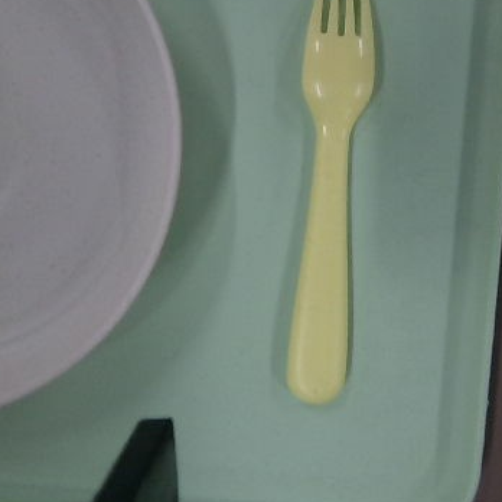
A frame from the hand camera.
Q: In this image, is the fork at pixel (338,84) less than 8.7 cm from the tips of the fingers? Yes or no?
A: No
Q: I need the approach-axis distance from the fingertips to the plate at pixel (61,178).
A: Approx. 3.7 in.
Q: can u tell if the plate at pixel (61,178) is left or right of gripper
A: Left, no doubt.
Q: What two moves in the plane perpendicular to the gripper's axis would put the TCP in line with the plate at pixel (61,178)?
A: The gripper should go 4.4 in left and 2.1 in up.
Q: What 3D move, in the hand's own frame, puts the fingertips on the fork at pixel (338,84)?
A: In the end effector's frame, the offset from the fingertips to the fork at pixel (338,84) is 0.3 in left, 3.4 in up and 3.6 in forward.
